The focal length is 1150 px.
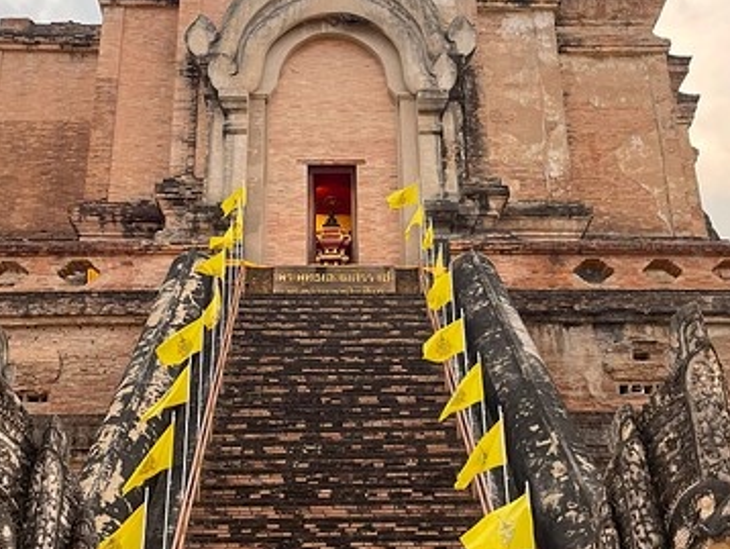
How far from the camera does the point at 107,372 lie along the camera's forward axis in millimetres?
14576

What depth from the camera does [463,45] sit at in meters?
19.8

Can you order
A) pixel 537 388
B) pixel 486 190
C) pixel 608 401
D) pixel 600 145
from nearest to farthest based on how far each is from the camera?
1. pixel 537 388
2. pixel 608 401
3. pixel 486 190
4. pixel 600 145

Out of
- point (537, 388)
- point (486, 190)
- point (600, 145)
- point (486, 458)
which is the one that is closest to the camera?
point (486, 458)

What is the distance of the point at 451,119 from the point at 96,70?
8013 millimetres

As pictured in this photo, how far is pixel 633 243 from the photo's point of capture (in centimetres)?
1581

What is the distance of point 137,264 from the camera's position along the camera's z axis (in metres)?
16.0

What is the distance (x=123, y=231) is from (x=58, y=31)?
721 centimetres

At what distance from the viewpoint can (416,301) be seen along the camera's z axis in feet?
52.4

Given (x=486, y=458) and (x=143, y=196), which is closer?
(x=486, y=458)

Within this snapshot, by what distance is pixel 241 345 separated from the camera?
14.1 meters

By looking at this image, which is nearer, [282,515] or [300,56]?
[282,515]

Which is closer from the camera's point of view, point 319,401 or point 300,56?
point 319,401

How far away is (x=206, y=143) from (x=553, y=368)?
799cm

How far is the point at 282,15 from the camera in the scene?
1969 cm

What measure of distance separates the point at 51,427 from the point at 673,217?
17.3 meters

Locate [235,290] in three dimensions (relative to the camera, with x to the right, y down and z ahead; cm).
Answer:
(-179, 23, 1586)

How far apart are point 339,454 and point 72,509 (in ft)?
15.2

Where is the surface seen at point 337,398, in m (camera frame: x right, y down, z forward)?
(-0.31, 1.38, 12.71)

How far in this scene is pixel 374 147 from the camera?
19446mm

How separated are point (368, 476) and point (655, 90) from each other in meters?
15.2

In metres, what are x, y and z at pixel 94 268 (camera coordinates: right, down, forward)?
(-3.71, -0.08, 15.71)

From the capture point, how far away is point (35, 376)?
14452mm
